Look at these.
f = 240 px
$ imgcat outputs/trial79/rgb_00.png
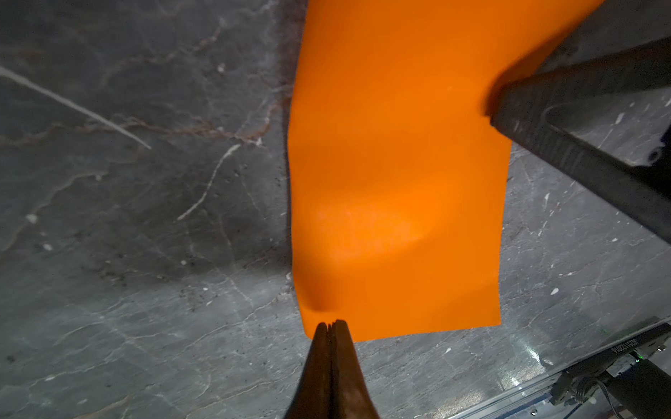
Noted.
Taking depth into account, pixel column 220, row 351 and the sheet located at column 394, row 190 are 4.2 in apart.
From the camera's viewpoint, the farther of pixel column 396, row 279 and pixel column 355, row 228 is pixel column 396, row 279.
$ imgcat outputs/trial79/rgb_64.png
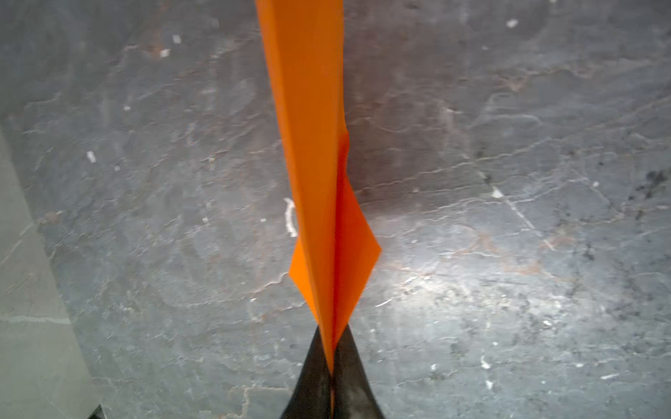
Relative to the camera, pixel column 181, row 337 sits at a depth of 9.2 in.
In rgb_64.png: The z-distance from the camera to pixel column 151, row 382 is 10.8 in.
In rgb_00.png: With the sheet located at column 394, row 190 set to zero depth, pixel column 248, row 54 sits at -1.2 in.
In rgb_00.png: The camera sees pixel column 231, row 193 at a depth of 3.2 in.
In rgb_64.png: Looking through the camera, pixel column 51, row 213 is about 10.2 in away.
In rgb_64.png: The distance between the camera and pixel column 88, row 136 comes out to 8.2 in.
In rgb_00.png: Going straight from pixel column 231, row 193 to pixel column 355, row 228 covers 2.0 in.
